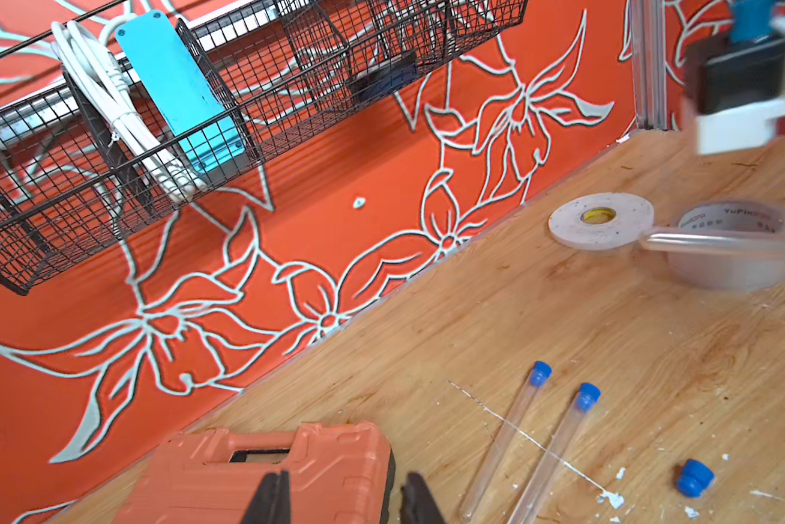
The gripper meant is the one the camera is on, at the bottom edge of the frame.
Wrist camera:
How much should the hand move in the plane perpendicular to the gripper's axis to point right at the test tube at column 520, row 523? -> Right 0.128 m, then down 0.211 m
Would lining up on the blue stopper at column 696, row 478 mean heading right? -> Yes
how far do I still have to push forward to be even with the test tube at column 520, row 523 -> About 0.126 m
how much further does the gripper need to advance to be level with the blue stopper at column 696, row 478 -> About 0.119 m
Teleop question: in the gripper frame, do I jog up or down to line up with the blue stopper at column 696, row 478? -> Down
